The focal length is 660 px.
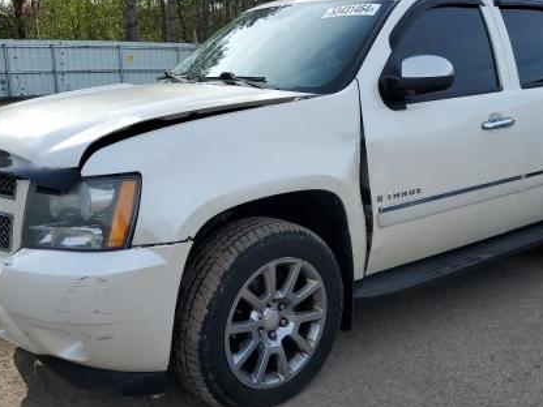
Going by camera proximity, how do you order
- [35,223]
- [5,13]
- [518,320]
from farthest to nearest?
1. [5,13]
2. [518,320]
3. [35,223]

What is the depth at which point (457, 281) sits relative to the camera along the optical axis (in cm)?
465

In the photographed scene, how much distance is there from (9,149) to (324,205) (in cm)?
141

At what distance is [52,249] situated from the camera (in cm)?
255

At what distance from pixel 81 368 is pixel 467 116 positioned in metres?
2.35

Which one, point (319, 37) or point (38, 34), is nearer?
point (319, 37)

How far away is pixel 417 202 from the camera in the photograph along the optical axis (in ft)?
11.3

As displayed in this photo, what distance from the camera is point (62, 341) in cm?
260

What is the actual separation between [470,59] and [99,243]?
2.40 m

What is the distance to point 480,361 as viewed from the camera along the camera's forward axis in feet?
11.2

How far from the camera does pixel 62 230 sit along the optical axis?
8.37 feet

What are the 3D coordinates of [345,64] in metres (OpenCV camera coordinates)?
(0.37, -0.70, 3.30)

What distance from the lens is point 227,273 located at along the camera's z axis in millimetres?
2737

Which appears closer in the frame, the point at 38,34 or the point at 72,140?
the point at 72,140

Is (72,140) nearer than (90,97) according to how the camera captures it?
Yes

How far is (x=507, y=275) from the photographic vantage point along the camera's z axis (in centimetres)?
473

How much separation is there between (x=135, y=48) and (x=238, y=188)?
2335 cm

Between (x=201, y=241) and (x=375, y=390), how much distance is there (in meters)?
1.12

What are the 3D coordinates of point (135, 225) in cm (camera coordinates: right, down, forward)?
(-51, 8, 251)

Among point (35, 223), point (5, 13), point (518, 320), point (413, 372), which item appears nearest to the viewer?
point (35, 223)

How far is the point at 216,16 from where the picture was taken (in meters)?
34.5

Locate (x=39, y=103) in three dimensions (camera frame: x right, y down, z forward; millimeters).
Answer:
(-1171, -506, 3406)

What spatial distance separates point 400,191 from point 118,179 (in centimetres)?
148
